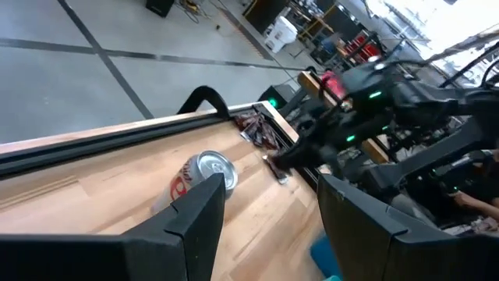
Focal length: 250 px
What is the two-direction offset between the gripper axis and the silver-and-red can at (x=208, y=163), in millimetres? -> left by 59 millimetres, then down by 65 millimetres
